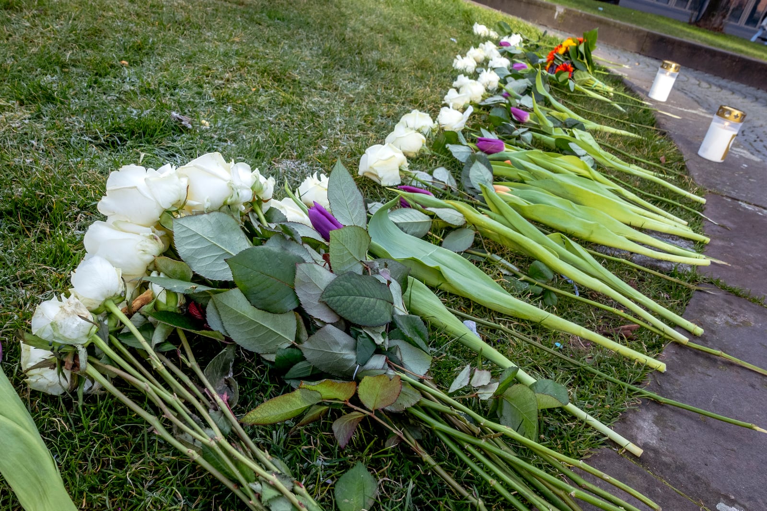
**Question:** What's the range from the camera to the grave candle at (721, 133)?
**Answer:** 46.4 inches

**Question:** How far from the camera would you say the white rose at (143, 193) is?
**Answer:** 17.8 inches

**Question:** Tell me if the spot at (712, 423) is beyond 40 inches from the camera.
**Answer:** No

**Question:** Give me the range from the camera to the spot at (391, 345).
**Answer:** 19.8 inches

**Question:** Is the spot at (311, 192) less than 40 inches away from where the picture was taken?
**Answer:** Yes

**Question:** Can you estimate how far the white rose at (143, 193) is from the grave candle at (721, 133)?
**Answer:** 44.6 inches

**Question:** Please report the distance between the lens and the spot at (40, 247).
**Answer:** 23.9 inches

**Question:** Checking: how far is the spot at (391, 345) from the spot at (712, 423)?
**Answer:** 13.0 inches

